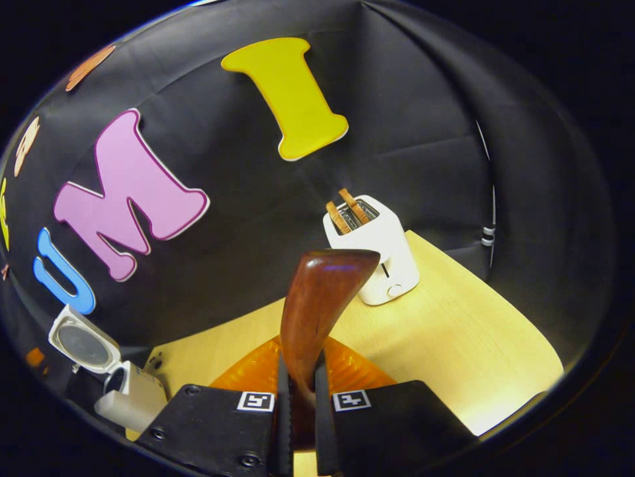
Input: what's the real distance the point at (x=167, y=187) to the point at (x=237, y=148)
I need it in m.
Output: 0.153 meters
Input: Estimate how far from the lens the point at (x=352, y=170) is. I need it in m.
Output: 0.441 meters
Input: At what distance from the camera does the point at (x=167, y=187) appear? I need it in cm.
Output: 30.8 centimeters
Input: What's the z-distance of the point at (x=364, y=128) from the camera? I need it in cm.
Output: 38.0 centimeters
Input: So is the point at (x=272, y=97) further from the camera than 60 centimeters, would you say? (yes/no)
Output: no
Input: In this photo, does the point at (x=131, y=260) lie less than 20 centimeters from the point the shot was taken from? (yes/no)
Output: no
